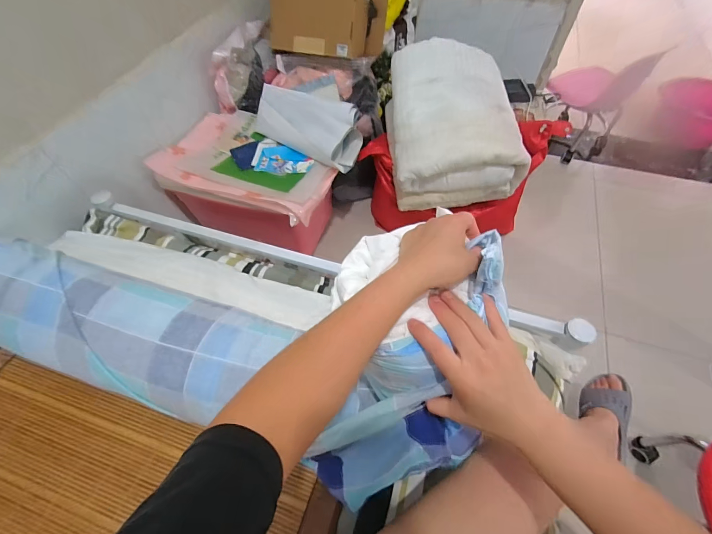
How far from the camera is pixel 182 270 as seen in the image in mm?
740

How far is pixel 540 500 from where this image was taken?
407 mm

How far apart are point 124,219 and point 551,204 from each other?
1955 millimetres

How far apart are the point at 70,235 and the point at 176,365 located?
56.9 cm

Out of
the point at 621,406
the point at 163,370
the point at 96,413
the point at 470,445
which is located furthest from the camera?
the point at 621,406

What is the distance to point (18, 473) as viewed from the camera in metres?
0.599

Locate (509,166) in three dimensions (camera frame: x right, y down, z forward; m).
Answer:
(0.456, -0.297, 0.975)

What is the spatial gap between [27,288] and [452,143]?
1005 mm

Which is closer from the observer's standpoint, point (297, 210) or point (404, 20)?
point (297, 210)

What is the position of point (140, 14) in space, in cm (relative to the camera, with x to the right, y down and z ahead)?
(-63.8, -74.8, 97.3)

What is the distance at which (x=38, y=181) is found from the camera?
85.0 cm

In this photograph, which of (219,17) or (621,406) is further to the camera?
(219,17)

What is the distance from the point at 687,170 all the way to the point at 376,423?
8.417ft

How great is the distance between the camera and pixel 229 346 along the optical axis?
53.1cm

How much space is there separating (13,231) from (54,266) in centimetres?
40.6

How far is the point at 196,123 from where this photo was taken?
1.236 m

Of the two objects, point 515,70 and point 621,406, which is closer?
point 621,406

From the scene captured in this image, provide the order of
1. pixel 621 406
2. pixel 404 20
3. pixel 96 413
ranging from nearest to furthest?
pixel 96 413, pixel 621 406, pixel 404 20

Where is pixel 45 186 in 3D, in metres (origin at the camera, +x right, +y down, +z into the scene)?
(-0.814, -0.211, 0.863)

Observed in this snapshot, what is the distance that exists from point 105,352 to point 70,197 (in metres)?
0.629

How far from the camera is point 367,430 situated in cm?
41.6

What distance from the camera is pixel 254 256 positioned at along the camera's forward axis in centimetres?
85.1

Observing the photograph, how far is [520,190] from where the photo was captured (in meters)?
1.235
